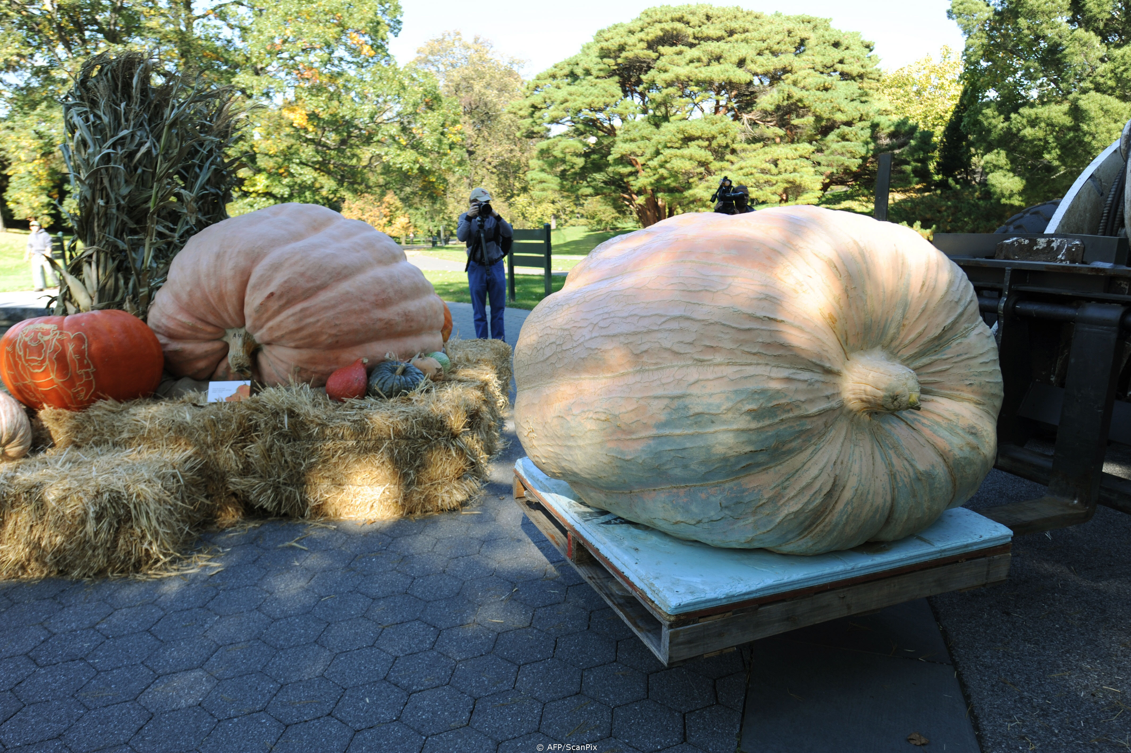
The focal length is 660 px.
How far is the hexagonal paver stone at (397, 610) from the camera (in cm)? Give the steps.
Edges: (367, 614), (422, 601)
Real size ≈ 22.2 cm
Size in the image = sqrt((422 - 367)^2 + (614 - 601)^2) = 57 px
Distance from the camera = focal length * real size / size in the image = 660 * 22.2 / 57 = 257.1 cm
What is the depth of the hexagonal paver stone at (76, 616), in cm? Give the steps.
Edges: (48, 621), (112, 610)
Real size ≈ 25.4 cm
Size in the image = sqrt((112 - 48)^2 + (621 - 610)^2) = 65 px
Distance from the camera = focal length * real size / size in the image = 660 * 25.4 / 65 = 257.9 cm
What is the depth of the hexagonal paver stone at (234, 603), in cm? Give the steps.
Edges: (207, 604), (267, 596)
Real size ≈ 24.7 cm
Size in the image = sqrt((267 - 207)^2 + (604 - 596)^2) = 61 px
Distance from the camera = focal length * real size / size in the image = 660 * 24.7 / 61 = 267.2 cm
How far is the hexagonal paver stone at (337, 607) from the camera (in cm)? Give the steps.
Edges: (310, 611), (371, 600)
Real size ≈ 24.8 cm
Size in the image = sqrt((371 - 310)^2 + (611 - 600)^2) = 62 px
Distance from the camera = focal length * real size / size in the image = 660 * 24.8 / 62 = 264.0 cm
